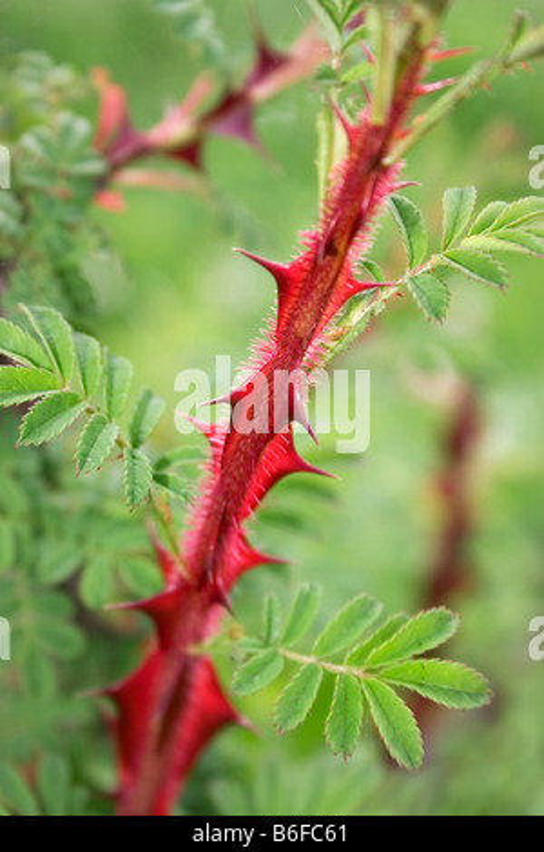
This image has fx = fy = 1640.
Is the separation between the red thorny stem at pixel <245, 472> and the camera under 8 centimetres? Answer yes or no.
no
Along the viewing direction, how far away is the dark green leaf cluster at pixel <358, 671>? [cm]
18.2 centimetres
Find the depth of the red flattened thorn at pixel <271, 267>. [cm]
17.0 centimetres
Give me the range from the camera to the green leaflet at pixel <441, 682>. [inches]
7.0 inches
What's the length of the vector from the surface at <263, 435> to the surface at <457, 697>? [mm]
35 millimetres
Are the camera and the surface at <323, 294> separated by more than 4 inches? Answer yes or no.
yes
